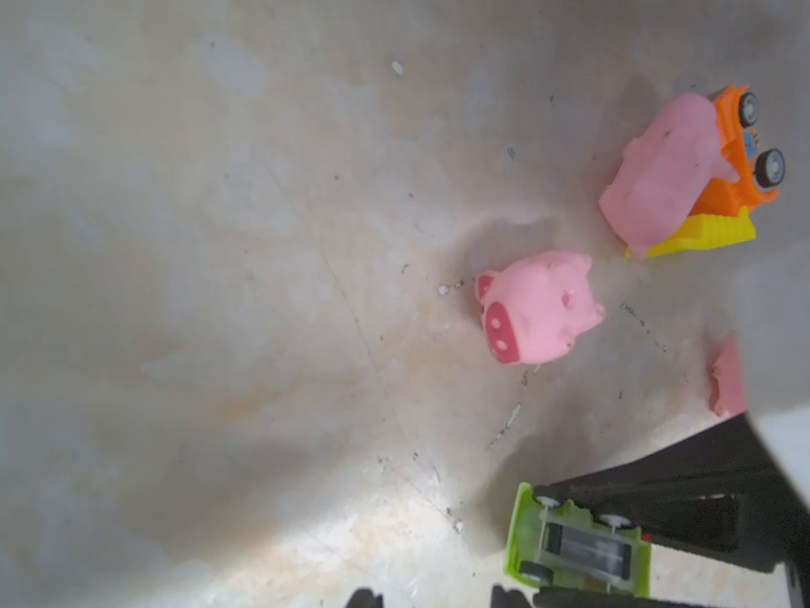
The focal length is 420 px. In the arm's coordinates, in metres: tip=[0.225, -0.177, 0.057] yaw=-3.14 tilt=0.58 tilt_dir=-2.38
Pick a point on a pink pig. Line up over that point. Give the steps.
Pink pig: pixel (539, 303)
Spot straight below the gripper: (360, 511)
Gap right in the image ≈ 0.046 m
Gap up in the image ≈ 0.061 m
Image right, in the arm's axes = (cos(yaw), sin(yaw)) = (cos(-3.14), sin(-3.14)) = (-1.000, -0.002)
Image up, in the arm's axes = (-sin(yaw), cos(yaw)) = (0.002, -1.000)
Move = gap right × image right + gap up × image up = 0.046 × (-1.000, -0.002) + 0.061 × (0.002, -1.000) = (-0.046, -0.061) m
Goal = tip + move = (0.225, -0.177) + (-0.046, -0.061) = (0.179, -0.238) m
Distance to move = √((-0.046)² + (-0.061)²) = 0.076 m
Lined up before the move (within 0.02 m)? 0.076 ≥ 0.02, so no
